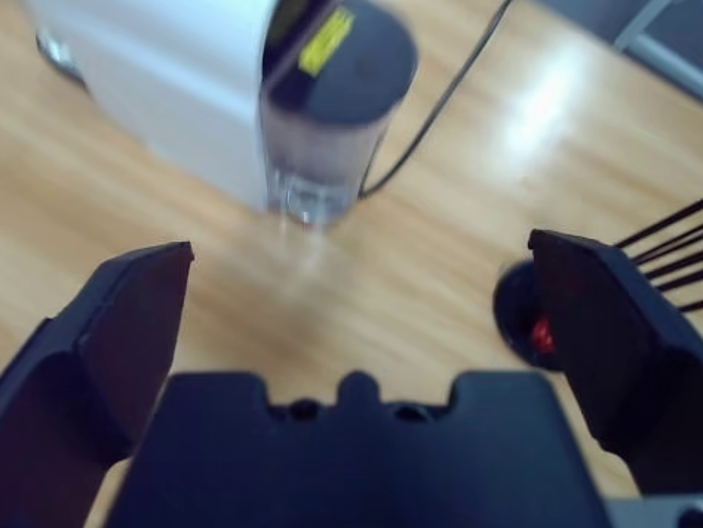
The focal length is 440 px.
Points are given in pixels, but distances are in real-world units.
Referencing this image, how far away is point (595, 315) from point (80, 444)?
101mm

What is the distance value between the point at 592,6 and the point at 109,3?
200.2cm

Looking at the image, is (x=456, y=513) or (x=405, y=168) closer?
(x=456, y=513)

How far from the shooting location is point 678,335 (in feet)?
0.23

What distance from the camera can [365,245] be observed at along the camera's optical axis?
0.42m

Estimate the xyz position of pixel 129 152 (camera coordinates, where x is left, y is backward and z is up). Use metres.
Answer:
(0.205, -0.411, 0.104)

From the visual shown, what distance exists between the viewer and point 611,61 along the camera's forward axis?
538mm

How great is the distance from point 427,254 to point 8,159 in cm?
38.9

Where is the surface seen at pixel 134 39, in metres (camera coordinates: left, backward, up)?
(0.133, -0.271, 0.138)

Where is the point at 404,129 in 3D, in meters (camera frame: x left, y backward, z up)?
(-0.055, -0.464, 0.141)

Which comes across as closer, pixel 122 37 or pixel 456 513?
pixel 456 513

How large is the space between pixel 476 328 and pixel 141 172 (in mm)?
341

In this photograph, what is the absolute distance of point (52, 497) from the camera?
2.77 inches

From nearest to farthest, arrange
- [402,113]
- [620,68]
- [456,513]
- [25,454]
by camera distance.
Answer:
1. [456,513]
2. [25,454]
3. [402,113]
4. [620,68]

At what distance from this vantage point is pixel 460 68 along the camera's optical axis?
0.50 metres

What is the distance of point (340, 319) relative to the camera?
39.2 cm

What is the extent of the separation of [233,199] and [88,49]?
0.507 feet

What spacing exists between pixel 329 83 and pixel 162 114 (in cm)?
15.2

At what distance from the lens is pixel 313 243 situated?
1.347 ft

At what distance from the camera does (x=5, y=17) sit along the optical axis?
433 mm

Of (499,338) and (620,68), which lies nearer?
(499,338)

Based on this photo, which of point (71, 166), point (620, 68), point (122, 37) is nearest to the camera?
point (122, 37)

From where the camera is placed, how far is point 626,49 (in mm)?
1651
